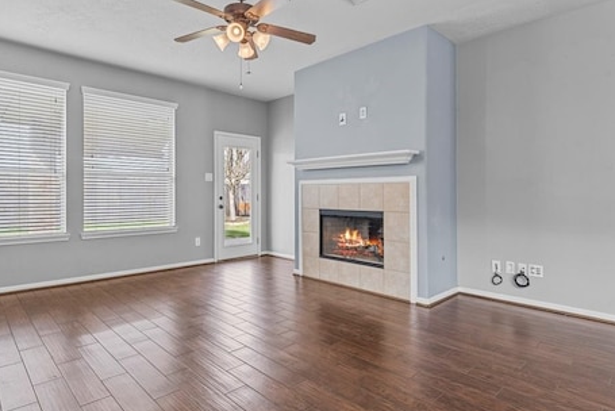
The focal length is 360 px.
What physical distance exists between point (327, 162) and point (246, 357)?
9.02 ft

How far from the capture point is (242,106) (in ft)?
21.1

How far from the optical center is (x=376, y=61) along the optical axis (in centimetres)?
422

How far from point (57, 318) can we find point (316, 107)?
380cm

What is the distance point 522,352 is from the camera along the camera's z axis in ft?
8.82

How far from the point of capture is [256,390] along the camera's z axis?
2060 millimetres

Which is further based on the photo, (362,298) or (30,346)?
(362,298)

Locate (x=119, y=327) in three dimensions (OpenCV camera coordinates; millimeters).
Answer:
(-1616, 1049, 2972)

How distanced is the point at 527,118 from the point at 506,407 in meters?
2.92

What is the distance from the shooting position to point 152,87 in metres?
5.21

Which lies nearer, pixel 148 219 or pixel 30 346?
pixel 30 346

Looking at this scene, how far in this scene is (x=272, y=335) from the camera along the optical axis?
2.86m

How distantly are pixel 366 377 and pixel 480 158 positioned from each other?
9.45 ft

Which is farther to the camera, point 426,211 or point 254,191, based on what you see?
point 254,191

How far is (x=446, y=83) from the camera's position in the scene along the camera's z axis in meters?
4.14

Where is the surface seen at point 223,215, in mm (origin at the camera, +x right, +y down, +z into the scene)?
(-1462, 179, 6118)

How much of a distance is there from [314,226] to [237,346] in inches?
97.5

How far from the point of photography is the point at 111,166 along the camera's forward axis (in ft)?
15.7

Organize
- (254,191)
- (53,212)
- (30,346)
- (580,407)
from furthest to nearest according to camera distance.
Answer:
(254,191) > (53,212) > (30,346) > (580,407)

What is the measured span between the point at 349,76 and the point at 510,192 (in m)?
2.25

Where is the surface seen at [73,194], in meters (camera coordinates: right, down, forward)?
(-3.00, -0.14, 4.43)

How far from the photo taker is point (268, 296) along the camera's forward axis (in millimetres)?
3993

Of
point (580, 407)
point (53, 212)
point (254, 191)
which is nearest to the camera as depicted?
point (580, 407)
